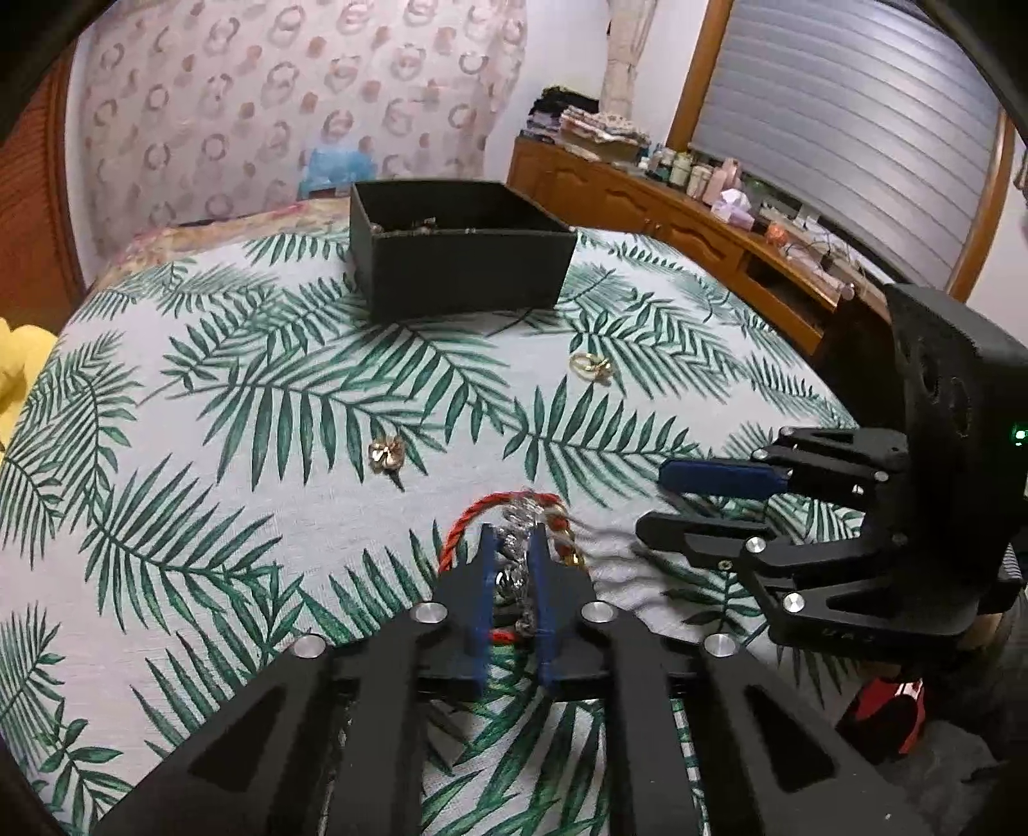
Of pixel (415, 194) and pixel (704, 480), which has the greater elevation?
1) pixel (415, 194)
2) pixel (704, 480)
1
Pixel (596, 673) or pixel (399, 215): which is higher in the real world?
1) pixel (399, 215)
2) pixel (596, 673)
2
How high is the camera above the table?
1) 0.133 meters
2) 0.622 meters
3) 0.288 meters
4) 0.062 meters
1
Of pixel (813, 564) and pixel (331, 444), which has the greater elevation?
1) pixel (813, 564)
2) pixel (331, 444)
1
